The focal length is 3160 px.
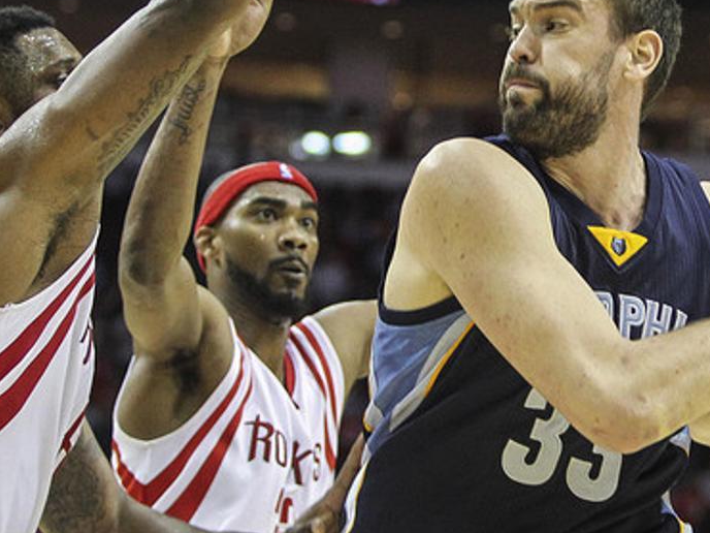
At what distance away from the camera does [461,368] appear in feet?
20.8

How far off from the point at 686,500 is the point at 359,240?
371 inches

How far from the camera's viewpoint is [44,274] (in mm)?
5829

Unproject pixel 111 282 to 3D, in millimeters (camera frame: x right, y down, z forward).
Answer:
(-2617, 172, 34141)

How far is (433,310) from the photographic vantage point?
6365mm

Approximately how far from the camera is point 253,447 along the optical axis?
9.30 m

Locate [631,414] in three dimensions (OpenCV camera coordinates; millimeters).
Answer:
(485, 260, 5544)

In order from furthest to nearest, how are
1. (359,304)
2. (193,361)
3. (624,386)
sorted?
(359,304) > (193,361) > (624,386)

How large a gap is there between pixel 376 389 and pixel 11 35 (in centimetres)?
105

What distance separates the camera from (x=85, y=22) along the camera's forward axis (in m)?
47.2

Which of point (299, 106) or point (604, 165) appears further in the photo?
point (299, 106)

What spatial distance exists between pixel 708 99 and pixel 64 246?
50089mm

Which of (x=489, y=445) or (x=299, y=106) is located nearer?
(x=489, y=445)

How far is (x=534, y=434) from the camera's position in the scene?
6289 mm

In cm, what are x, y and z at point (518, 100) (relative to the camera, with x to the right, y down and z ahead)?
(34, -34, 650)

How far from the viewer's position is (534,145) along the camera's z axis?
259 inches

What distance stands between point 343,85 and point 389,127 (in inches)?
213

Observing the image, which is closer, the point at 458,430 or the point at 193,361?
the point at 458,430

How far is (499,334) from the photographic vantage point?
584cm

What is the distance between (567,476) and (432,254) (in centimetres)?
53

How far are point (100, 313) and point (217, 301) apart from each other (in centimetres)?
2389

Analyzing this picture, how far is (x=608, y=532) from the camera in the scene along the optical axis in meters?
6.45

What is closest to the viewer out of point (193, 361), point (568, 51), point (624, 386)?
point (624, 386)
